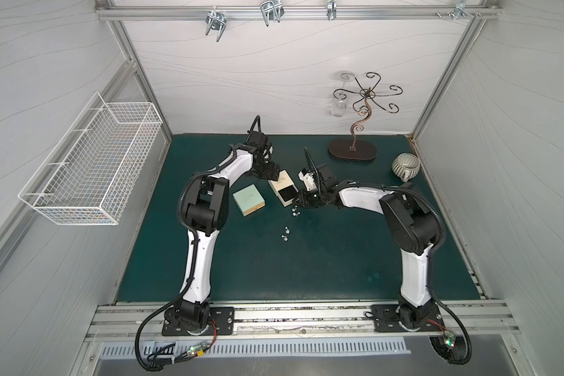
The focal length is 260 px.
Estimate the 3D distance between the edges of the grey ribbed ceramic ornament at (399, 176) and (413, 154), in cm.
13.1
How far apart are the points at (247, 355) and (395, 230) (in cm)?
53.2
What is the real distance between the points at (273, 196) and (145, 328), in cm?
56.2
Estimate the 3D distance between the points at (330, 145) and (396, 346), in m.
0.757
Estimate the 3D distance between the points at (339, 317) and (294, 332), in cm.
14.0
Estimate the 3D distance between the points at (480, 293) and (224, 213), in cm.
83.8
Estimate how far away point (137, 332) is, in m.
0.679
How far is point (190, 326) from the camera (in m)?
0.683
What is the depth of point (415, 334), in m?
0.730
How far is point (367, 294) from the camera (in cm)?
80.1
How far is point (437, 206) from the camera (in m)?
1.016
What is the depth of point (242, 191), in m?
0.983
